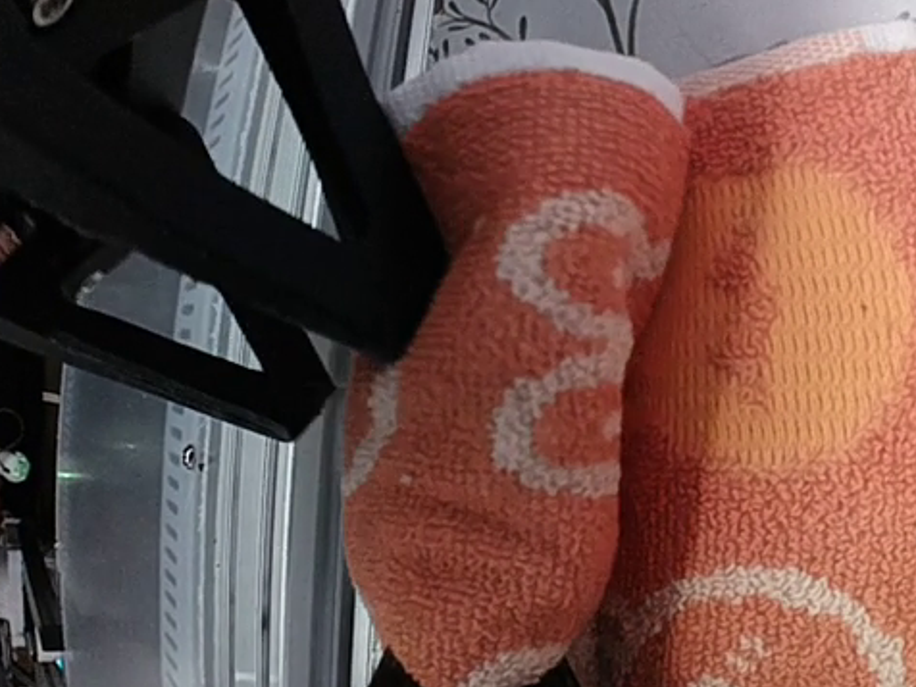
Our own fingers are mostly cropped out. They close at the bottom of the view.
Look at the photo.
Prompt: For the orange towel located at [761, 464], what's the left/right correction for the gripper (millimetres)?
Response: 39 right

